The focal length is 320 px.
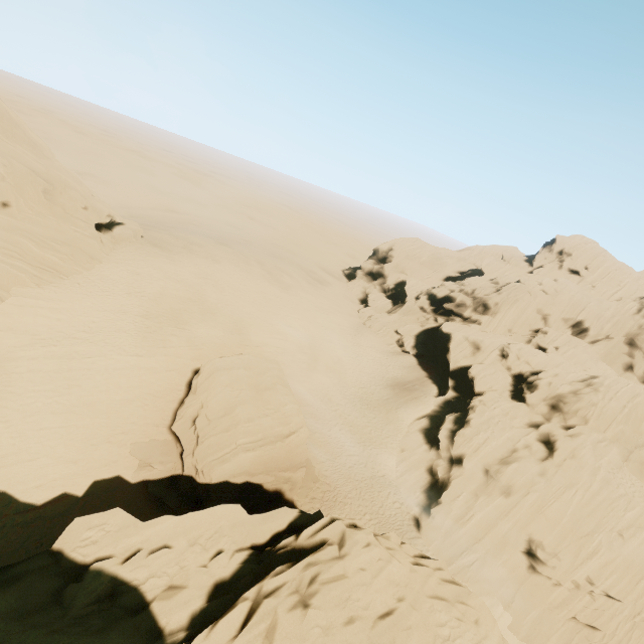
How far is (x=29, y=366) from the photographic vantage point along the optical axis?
2022cm

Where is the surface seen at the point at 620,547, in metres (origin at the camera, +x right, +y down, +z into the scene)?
(19.23, 14.56, 20.75)

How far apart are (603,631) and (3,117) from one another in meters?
56.6

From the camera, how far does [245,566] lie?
33.3 feet

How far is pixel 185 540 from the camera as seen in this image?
10.5 m

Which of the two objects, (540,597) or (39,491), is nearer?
(39,491)

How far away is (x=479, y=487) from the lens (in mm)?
24531

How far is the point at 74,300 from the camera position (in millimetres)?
25172

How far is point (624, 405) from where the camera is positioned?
27.6 metres

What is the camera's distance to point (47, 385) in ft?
65.4

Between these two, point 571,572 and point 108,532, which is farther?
point 571,572

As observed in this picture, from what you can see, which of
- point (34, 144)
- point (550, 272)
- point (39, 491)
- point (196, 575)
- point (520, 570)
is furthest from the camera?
point (550, 272)

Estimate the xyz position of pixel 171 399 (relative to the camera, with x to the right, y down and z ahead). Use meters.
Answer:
(-10.93, 5.66, 23.39)

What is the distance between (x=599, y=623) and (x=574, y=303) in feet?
115

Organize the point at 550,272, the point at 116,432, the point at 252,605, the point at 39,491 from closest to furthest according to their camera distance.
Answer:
the point at 252,605 < the point at 39,491 < the point at 116,432 < the point at 550,272

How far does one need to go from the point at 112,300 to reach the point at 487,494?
33.4 m

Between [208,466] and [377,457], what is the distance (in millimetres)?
15335

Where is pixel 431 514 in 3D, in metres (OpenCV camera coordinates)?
(8.04, 14.19, 23.72)

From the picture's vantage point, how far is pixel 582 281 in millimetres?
49938

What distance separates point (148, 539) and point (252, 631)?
4.57 metres

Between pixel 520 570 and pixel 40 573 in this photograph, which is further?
pixel 520 570

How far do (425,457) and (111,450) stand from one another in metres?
24.4

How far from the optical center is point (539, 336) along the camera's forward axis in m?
43.4
